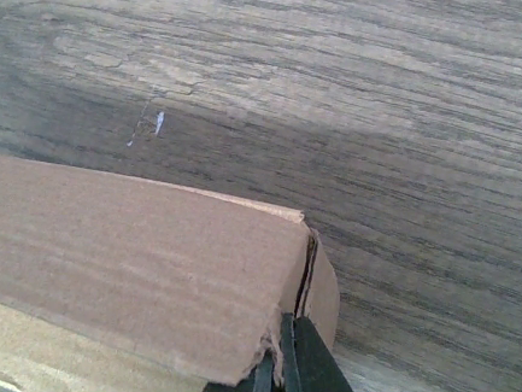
What's the horizontal offset of the box at (x=99, y=293) from the tool tip in this view?
Maybe 3.0 cm to the left.
As seen by the hand camera, should the hand move up or down to line up on the box at (x=99, y=293)?
It's up.
